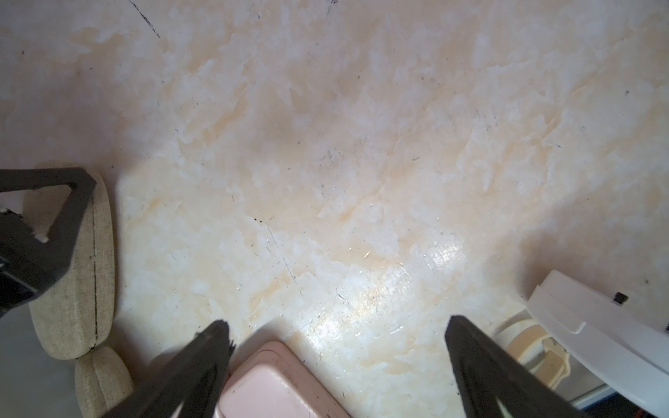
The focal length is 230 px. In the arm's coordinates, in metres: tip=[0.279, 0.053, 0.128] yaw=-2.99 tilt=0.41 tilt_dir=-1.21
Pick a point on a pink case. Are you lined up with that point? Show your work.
Pink case: at (275, 386)
Going straight down, the gripper lands at: (349, 255)
Gap right in the picture ≈ -0.062 m
Gap up in the picture ≈ -0.103 m
Picture right, in the arm's axes = (cos(yaw), sin(yaw)) = (cos(-2.99), sin(-2.99)) = (-0.989, -0.151)
Picture up, in the arm's axes = (-sin(yaw), cos(yaw)) = (0.151, -0.989)
Move = gap right × picture right + gap up × picture up = -0.062 × (-0.989, -0.151) + (-0.103) × (0.151, -0.989) = (0.046, 0.111) m
Target = tip + move = (0.279, 0.053) + (0.046, 0.111) = (0.325, 0.164) m
Length of the move = √(0.046² + 0.111²) = 0.120 m
Lined up (within 0.02 m)? 0.120 ≥ 0.02, so no
